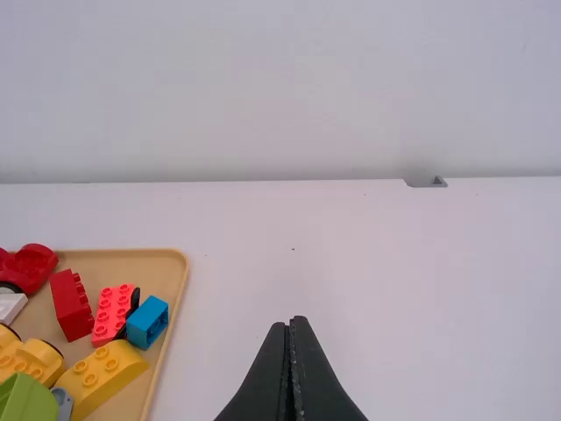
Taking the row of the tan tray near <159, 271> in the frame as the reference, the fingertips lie below it.
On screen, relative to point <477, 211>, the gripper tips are lower.
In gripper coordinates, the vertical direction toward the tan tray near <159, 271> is down.
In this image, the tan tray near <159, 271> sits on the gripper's left.
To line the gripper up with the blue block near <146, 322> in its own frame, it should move 118 millimetres left and 133 millimetres down.
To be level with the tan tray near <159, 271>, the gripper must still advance 237 millimetres.
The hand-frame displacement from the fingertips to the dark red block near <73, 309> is 185 millimetres left, 129 millimetres down and 156 millimetres forward.
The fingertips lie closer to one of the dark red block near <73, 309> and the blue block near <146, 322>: the blue block.
